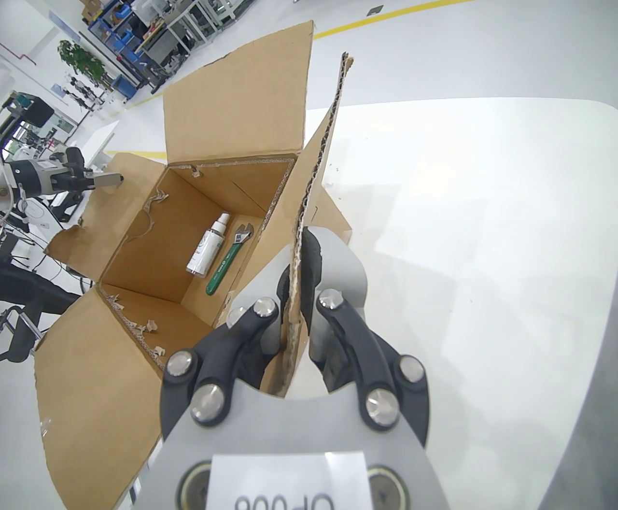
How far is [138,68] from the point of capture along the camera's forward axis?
4193mm

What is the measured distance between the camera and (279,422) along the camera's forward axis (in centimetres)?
5.5

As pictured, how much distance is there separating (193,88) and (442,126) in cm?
36.6

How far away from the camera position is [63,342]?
26.6cm

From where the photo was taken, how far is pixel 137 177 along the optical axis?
1.347 ft

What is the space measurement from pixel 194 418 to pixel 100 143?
2243mm

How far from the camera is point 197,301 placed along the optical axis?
452mm

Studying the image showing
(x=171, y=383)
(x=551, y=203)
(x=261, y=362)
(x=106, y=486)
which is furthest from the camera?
(x=551, y=203)

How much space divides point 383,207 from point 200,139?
10.95 inches

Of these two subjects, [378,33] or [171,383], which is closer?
[171,383]

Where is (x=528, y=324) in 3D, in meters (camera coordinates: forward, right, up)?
(0.207, 0.220, -0.073)

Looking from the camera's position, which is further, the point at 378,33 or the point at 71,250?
the point at 378,33

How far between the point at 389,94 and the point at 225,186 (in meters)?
1.352

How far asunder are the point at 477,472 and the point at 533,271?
0.197m

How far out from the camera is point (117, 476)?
16.1 cm

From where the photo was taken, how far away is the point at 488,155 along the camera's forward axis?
284mm

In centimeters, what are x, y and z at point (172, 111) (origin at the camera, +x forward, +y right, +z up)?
(35.2, -20.1, 21.5)

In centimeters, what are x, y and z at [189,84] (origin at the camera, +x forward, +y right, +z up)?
(32.0, -15.9, 23.5)

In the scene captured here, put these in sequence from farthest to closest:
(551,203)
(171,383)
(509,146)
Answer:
(509,146) > (551,203) > (171,383)

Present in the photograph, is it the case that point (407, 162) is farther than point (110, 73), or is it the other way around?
point (110, 73)

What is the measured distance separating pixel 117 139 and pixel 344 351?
18.023 feet

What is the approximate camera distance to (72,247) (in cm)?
41.2

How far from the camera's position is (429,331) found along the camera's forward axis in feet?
0.815
